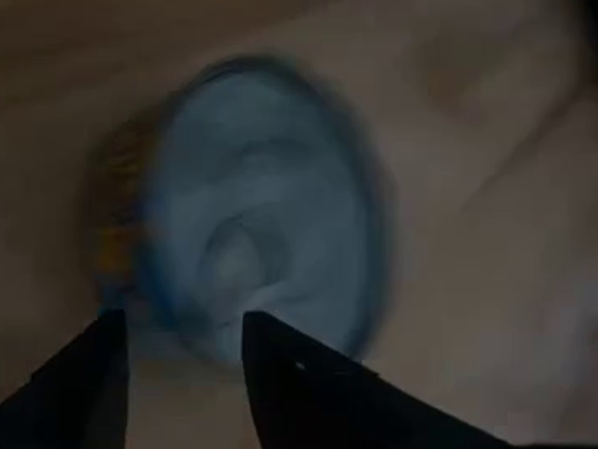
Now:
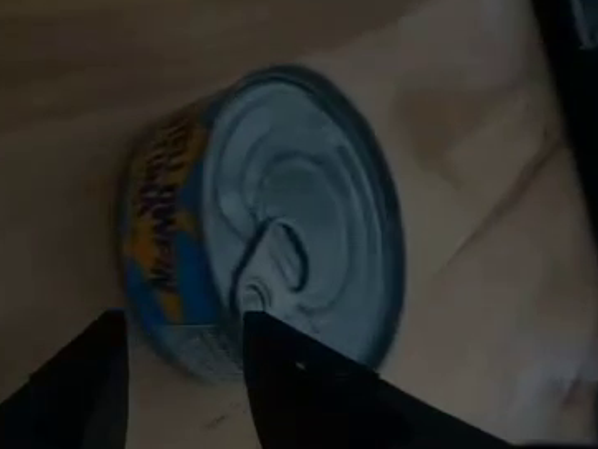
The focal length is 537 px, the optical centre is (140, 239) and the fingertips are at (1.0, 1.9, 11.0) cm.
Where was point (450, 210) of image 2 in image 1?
[468, 153]
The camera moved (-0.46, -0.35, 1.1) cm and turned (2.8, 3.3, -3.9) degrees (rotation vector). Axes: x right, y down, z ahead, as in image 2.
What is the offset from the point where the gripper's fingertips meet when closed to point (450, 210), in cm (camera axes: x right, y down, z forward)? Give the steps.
In image 1: (468, 153)
Lens distortion: small
Corrected for the turn = (468, 153) rotated by (-2.8, -3.3, 3.9) degrees = (429, 203)
Shift in x = 429 - 450 = -21 px
Pixels from centre = 429 - 140 = 289 px
Depth = (focal length * move right - pixels from centre * move ahead) / shift = (537 * (-0.46) - 289 * 1.1) / (-21) = (-247.02 - 317.9) / (-21) = -564.92 / (-21) = 26.9 cm
Right of the camera ~ 15.7 cm
Down from the camera ~ -1.5 cm
From the fingertips = (right, down, depth) - fingertips = (15.7, -1.5, 26.9) - (1.0, 1.9, 11.0) = (14.7, -3.4, 15.9) cm
Would the fingertips close on that exact spot? no
